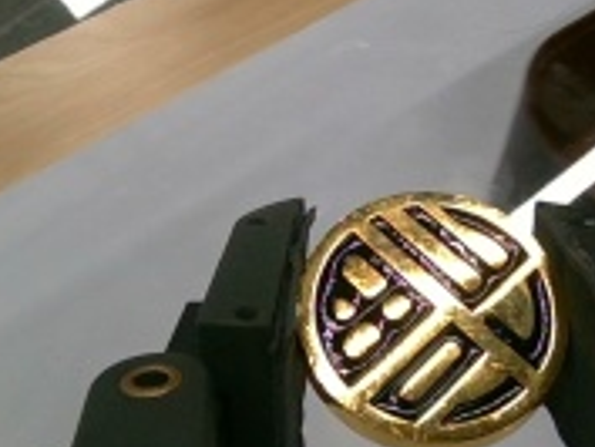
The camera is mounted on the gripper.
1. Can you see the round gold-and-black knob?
yes
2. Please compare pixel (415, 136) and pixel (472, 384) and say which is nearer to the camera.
pixel (472, 384)
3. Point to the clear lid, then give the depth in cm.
I don't see a clear lid.
